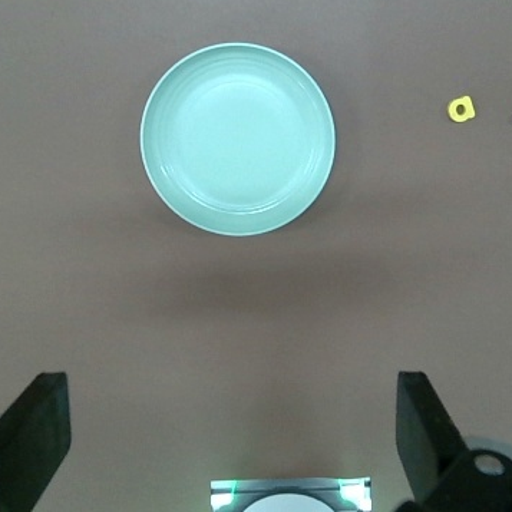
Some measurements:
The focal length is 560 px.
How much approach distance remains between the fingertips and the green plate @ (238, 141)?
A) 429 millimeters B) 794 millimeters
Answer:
A) 429 millimeters
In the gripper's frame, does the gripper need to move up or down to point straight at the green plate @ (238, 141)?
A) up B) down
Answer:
A) up
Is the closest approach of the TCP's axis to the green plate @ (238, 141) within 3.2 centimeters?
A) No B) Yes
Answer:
A) No
